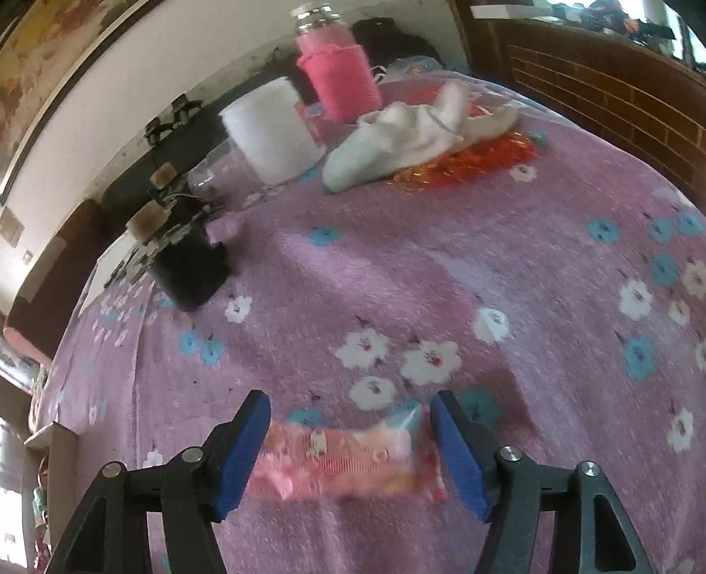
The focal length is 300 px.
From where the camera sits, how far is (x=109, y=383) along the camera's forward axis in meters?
0.224

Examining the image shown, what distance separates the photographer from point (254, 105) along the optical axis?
246mm

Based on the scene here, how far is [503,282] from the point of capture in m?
0.141

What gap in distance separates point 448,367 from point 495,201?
117 millimetres

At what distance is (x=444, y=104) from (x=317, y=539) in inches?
10.25

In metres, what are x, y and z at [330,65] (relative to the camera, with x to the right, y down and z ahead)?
(-0.025, -0.275, 0.295)

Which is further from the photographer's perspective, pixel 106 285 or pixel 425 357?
pixel 106 285

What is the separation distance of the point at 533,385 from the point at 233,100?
1480mm

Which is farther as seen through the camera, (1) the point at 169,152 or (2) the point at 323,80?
(1) the point at 169,152

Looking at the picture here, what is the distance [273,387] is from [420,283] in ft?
0.318

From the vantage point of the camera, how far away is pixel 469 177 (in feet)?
0.634

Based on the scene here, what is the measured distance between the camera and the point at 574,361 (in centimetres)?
10.4

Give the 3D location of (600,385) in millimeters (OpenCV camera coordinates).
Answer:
(110, 40, 92)

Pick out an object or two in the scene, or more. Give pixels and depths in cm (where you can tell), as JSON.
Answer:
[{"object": "wooden headboard", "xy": [606, 80]}, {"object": "white tub", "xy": [271, 133], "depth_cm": 26.9}, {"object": "pink-sleeved jar", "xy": [339, 74], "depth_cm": 30.6}, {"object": "white cloth", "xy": [402, 137], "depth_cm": 19.3}]

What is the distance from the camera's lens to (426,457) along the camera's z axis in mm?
104

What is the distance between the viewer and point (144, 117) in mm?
1131

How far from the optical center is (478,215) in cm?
17.3
